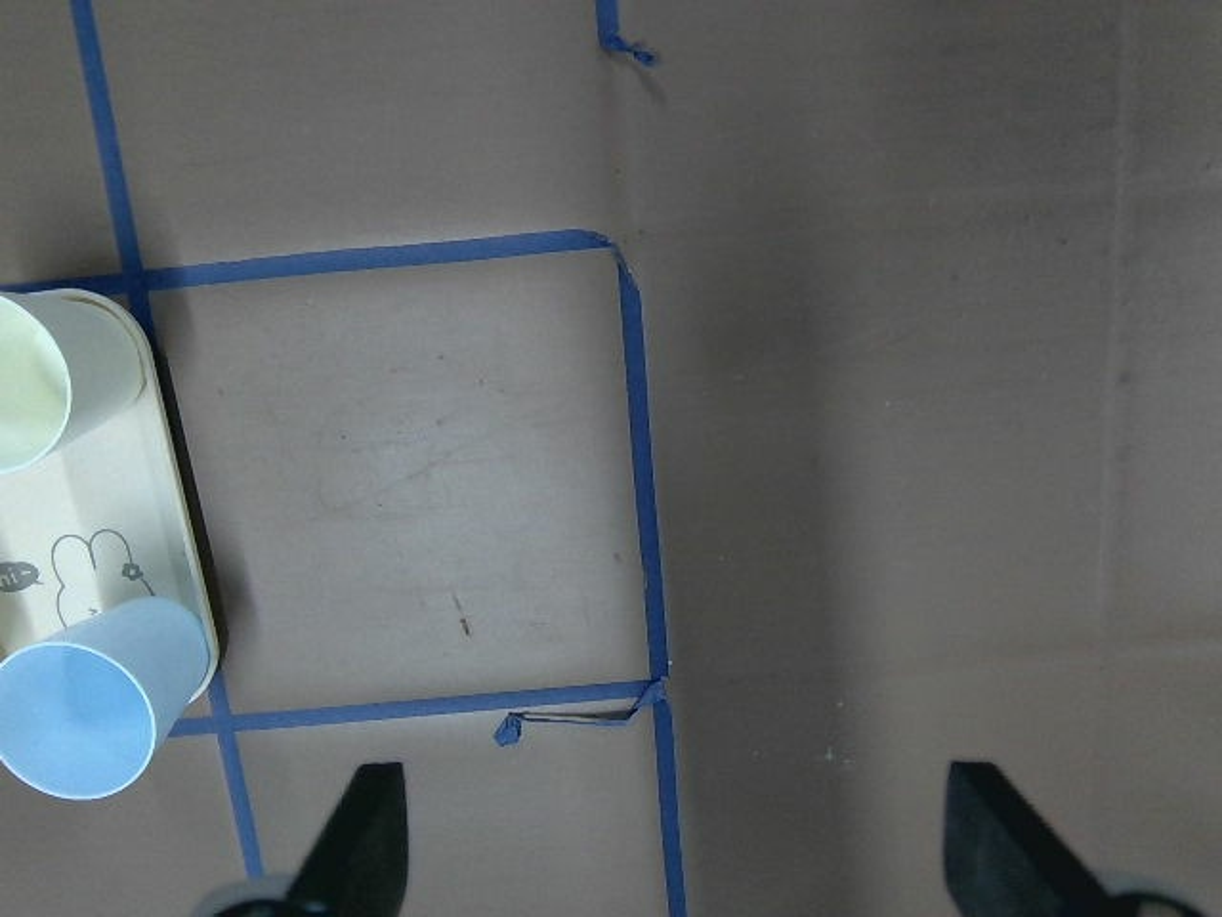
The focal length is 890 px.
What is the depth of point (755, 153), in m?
0.42
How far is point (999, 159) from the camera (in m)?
0.42
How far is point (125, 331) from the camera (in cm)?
42.3
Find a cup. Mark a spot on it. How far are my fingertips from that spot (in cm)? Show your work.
Where the fingertips would meet: pixel (684, 780), depth: about 16.0 cm
Cup: pixel (96, 696), depth: about 45.1 cm
Forward = object depth - fingertip depth = 45.1 - 16.0 = 29.1 cm
Right of the fingertips: about -27.7 cm
Down from the fingertips: about 6.2 cm
Total distance = sqrt(forward^2 + right^2 + down^2) = sqrt(29.1^2 + (-27.7)^2 + 6.2^2) = 40.7 cm
